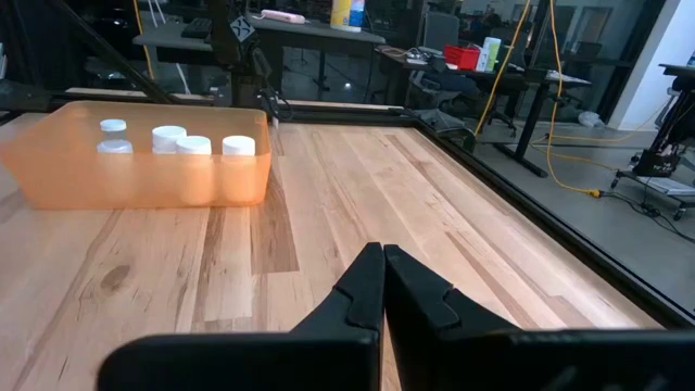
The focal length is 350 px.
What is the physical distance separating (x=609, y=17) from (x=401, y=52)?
2571 millimetres

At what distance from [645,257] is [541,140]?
2.000 metres

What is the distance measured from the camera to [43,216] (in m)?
0.358

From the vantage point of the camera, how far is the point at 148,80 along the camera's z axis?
0.649m

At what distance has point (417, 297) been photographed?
0.070 m

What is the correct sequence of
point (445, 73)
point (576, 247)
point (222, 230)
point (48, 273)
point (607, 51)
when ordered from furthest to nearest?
1. point (607, 51)
2. point (445, 73)
3. point (576, 247)
4. point (222, 230)
5. point (48, 273)

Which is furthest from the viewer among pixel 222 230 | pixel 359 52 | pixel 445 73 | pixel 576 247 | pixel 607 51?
pixel 607 51

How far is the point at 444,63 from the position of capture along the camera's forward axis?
2.459 meters

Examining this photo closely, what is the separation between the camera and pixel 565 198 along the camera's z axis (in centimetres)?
259.5

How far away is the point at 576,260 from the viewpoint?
0.407m

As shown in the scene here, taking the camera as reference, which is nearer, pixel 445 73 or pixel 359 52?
pixel 359 52

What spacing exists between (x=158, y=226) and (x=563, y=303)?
1.373 ft

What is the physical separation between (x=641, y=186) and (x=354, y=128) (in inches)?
130.14

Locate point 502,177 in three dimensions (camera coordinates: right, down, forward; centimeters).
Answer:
(24.1, -3.1, 57.1)

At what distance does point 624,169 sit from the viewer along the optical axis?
3.097 m

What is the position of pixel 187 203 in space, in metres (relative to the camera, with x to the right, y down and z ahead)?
(-0.192, 0.008, 0.403)

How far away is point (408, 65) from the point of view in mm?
2442

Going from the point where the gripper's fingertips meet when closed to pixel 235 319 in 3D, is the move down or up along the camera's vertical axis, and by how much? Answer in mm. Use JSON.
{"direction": "down", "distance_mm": 79}

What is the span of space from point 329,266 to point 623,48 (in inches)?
189.43

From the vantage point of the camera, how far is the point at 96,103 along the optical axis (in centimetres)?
49.5

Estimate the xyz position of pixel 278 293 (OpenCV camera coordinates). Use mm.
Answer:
(-66, 85, 307)

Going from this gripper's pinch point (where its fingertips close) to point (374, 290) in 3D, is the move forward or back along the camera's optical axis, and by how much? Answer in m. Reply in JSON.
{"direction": "back", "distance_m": 0.036}

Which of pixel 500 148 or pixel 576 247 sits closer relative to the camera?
pixel 576 247

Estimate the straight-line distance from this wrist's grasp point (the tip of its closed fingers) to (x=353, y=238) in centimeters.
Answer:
28.6

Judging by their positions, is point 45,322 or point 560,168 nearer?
point 45,322

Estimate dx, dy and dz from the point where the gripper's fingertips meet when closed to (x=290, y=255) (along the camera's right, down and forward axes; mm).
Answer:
(-75, 41, 245)

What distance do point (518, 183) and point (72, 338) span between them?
293.6cm
